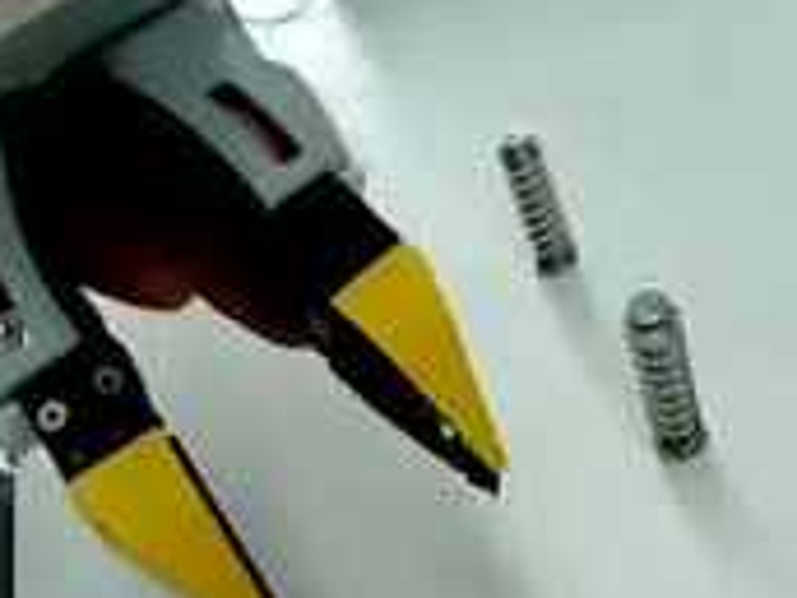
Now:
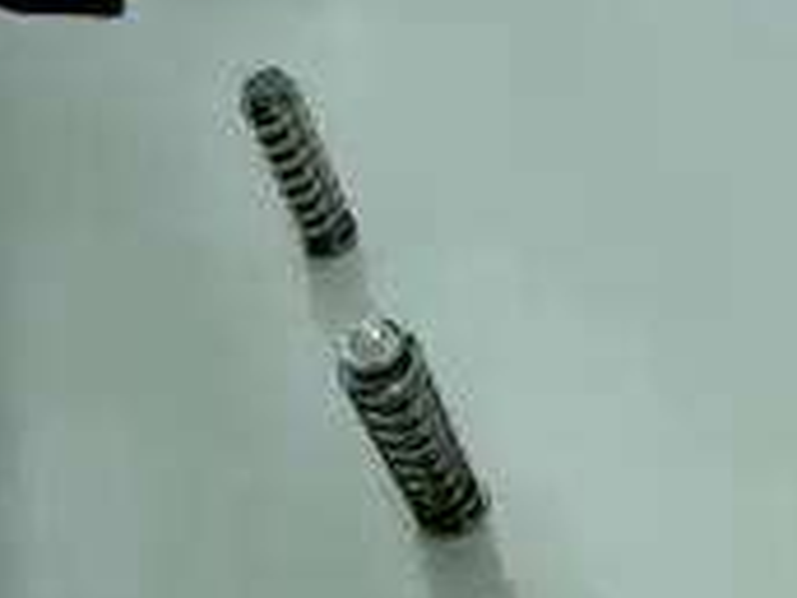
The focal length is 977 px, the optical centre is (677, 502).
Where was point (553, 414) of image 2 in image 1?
[749, 378]
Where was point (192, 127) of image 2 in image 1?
[409, 181]
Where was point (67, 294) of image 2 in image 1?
hidden
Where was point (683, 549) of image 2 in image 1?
out of view
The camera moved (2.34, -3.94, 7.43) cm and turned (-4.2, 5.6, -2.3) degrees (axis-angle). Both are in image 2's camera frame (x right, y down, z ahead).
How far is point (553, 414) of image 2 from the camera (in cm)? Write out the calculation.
Same point in image 1: (749, 378)
Lens distortion: small
With the camera's turn undone = (749, 378) rotated by (4.2, -5.6, 2.3) degrees = (660, 306)
Disparity in y = 306 - 414 = -108 px
Pixels from centre = 306 - 502 = -196 px
Depth = (focal length × move down - pixels from centre × move ahead) / disparity = (977 × (-3.94) - (-196) × 7.43) / (-108) = (-3849.38 - (-1456.28)) / (-108) = -2393.1 / (-108) = 22.2 cm
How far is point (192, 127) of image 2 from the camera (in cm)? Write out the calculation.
Same point in image 1: (409, 181)
Lens distortion: too large to triangulate
Depth by eye ≈ 29.1 cm
